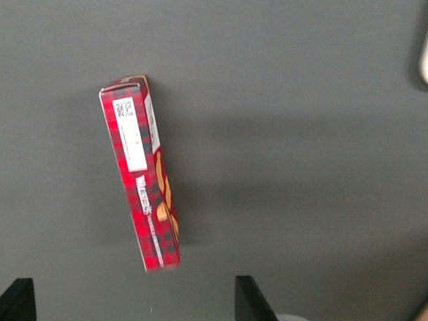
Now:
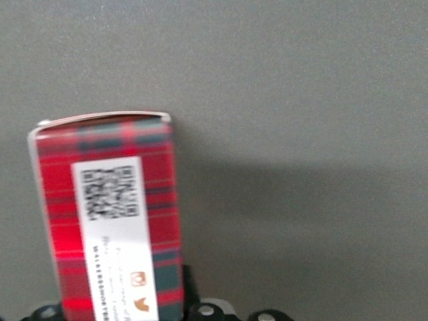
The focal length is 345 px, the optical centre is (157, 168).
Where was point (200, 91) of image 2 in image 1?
[162, 65]
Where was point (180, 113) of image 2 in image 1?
[153, 76]
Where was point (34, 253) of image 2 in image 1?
[91, 147]
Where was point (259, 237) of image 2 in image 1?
[195, 131]
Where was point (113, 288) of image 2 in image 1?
[130, 139]
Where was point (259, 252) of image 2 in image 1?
[196, 138]
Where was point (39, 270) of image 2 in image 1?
[94, 156]
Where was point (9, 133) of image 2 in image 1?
[75, 90]
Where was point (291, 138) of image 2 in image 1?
[205, 83]
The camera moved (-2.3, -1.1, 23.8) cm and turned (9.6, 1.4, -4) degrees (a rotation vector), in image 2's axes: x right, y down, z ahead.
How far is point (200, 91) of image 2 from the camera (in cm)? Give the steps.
Same point in image 1: (162, 65)
Lens distortion: small
Corrected for the turn = (162, 65) rotated by (-9.6, -1.4, 4) degrees = (158, 126)
Parallax in x = 158 − 200 = -42 px
Pixels from centre = 158 − 157 = 1 px
Depth = (focal length × move right − pixels from centre × move ahead) / parallax = (345 × (-2.3) − 1 × 23.8) / (-42) = (-793.5 − 23.8) / (-42) = -817.3 / (-42) = 19.5 cm
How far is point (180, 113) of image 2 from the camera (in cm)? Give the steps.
Same point in image 1: (153, 76)
Lens distortion: small
Corrected for the turn = (153, 76) rotated by (-9.6, -1.4, 4) degrees = (149, 135)
Parallax in x = 149 − 180 = -31 px
Pixels from centre = 149 − 157 = -8 px
Depth = (focal length × move right − pixels from centre × move ahead) / parallax = (345 × (-2.3) − (-8) × 23.8) / (-31) = (-793.5 − (-190.4)) / (-31) = -603.1 / (-31) = 19.5 cm
